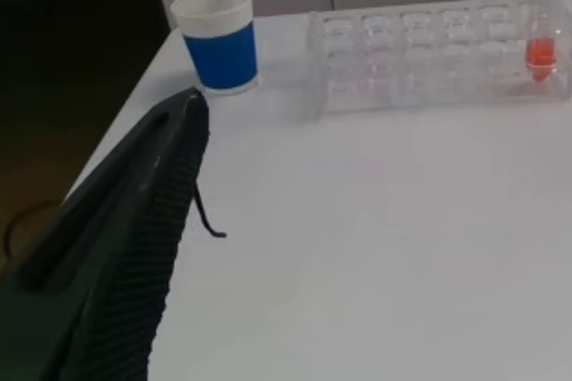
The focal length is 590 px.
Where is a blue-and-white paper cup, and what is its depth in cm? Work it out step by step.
Position in the image: (215, 19)
Opposite edges: (186, 42), (253, 37)
Apparent span = sqrt((253 - 186)^2 + (42 - 37)^2) = 67 px
Actual span: about 6.3 cm
Distance = focal length * actual span / apparent span = 590 * 6.3 / 67 = 55.5 cm
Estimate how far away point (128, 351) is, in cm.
8.1
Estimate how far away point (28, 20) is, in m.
2.87
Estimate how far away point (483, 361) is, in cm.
33.2
